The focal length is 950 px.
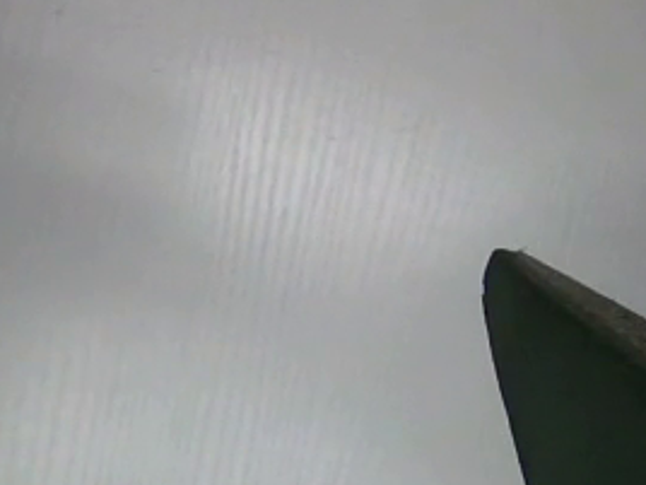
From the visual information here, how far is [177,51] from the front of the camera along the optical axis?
0.945 ft

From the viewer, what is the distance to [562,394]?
4.87 inches

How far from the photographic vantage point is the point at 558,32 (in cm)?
32.5

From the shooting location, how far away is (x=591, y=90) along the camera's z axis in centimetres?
33.3

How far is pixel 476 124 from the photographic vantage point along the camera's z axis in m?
0.32

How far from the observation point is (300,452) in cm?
32.4

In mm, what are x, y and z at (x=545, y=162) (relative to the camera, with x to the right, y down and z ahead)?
(75, -28, 332)

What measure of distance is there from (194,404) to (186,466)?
21 mm

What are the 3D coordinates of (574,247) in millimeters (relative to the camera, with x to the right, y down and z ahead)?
(87, 1, 341)

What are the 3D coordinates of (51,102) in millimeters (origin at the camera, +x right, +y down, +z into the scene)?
(-83, -42, 279)

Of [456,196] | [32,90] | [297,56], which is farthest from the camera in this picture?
[456,196]

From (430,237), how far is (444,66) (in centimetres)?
5.7

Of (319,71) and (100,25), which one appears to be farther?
(319,71)

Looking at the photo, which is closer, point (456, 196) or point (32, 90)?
point (32, 90)

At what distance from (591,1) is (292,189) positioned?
4.78 inches

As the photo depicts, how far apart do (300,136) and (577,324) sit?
195 mm

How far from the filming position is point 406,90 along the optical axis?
0.31 meters

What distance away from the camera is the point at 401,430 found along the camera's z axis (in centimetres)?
33.4

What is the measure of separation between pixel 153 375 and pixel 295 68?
10.8 cm

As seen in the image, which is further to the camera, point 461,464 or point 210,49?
point 461,464

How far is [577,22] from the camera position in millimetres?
327

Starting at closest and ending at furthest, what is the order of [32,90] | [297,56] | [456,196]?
[32,90] < [297,56] < [456,196]
